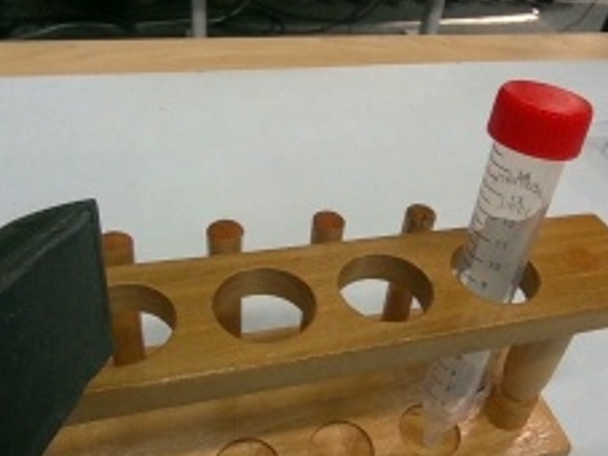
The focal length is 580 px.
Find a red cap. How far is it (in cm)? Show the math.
Position in the image: (539, 114)
Edge pixels: (494, 105), (585, 135)
Size in the image = √((585 − 494)² + (135 − 105)²) = 96 px
True size ≈ 2.0 cm
Distance = focal length × true size / size in the image = 580 × 2.0 / 96 = 12.1 cm
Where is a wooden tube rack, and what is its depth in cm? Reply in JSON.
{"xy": [245, 427], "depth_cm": 18.2}
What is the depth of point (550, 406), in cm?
22.0
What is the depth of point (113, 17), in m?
1.584
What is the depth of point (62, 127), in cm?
32.1
